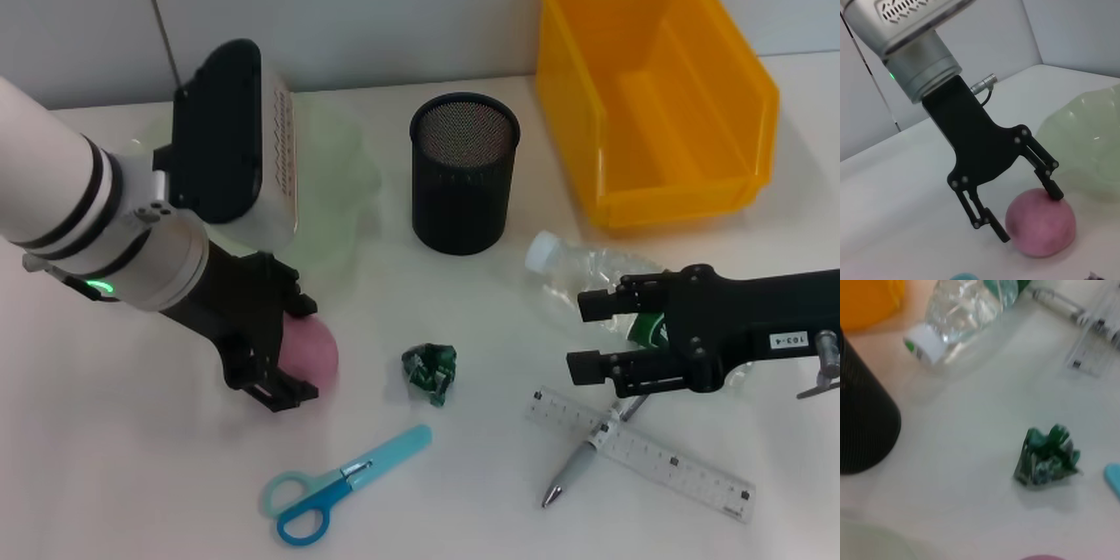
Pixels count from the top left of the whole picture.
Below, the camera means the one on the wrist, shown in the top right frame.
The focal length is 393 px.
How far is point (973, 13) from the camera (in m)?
0.857
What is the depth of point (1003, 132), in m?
0.347
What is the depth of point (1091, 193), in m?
0.442
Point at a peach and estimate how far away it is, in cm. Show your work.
Location: (1044, 224)
Endpoints: (1025, 191), (1056, 253)
Apparent size = √((1056 - 1025)² + (253 - 191)²) = 69 px
Physical size ≈ 6.4 cm
Distance = focal length · physical size / apparent size = 393 · 6.4 / 69 = 36.5 cm
